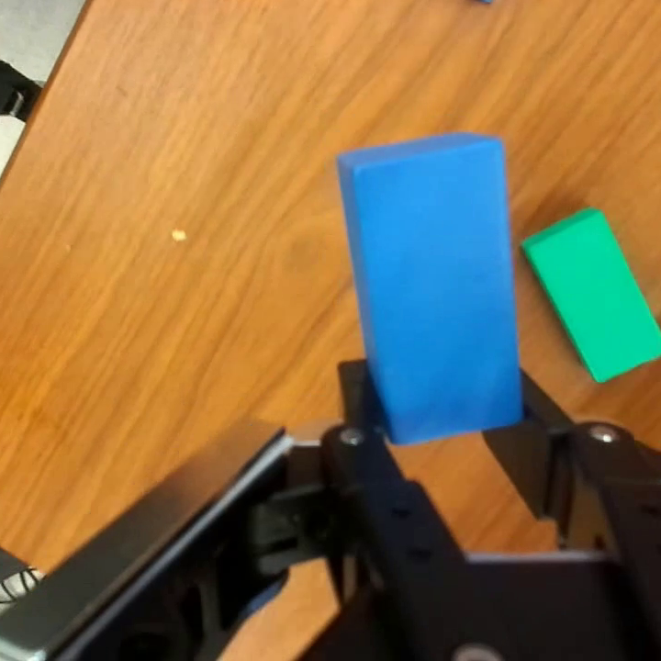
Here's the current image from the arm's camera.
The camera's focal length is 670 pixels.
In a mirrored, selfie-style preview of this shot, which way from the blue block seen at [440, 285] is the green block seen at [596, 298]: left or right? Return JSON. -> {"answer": "left"}
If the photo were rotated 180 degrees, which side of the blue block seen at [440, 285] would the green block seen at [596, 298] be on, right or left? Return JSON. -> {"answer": "left"}
